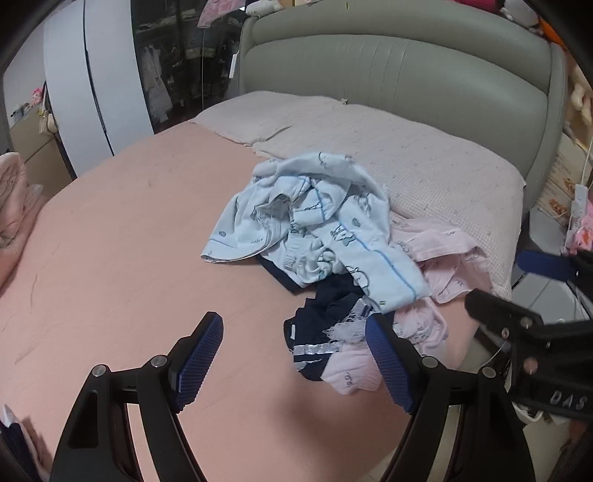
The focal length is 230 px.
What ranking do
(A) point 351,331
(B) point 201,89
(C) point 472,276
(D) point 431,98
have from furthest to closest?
1. (B) point 201,89
2. (D) point 431,98
3. (C) point 472,276
4. (A) point 351,331

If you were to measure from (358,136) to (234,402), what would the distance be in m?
0.576

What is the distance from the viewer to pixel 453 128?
0.450 meters

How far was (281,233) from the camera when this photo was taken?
0.975 feet

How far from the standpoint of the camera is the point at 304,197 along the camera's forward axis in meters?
0.272

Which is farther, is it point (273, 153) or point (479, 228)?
point (273, 153)

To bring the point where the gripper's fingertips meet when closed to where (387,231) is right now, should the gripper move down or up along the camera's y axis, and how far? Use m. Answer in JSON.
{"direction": "up", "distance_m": 0.061}

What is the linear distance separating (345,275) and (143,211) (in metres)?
0.446

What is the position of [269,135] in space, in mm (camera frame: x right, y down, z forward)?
(-68, -339, 585)

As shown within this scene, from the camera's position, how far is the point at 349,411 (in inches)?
7.60

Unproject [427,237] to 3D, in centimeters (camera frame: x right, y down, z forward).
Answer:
(16.7, -2.1, 24.9)

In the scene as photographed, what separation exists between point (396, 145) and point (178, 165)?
56.1 centimetres

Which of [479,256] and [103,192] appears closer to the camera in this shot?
[479,256]

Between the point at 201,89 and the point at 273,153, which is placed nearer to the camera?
the point at 273,153

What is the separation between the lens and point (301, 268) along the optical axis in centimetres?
26.5

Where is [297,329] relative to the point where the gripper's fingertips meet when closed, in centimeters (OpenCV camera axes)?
(0.4, 4.3, 9.9)

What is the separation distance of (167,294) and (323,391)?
0.247 m

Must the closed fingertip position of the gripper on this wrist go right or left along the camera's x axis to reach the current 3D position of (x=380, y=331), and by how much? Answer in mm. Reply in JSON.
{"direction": "right", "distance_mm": 41}

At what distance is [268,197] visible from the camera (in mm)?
293

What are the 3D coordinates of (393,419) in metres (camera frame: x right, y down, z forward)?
(0.107, 0.176, 0.181)

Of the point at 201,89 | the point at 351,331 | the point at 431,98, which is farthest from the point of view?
the point at 201,89

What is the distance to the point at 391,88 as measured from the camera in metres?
0.510

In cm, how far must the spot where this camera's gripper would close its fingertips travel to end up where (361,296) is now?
9.6

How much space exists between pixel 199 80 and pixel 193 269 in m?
1.823

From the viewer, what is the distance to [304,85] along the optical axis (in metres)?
0.696

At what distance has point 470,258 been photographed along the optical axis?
0.735 ft

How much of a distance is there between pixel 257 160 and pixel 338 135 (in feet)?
0.693
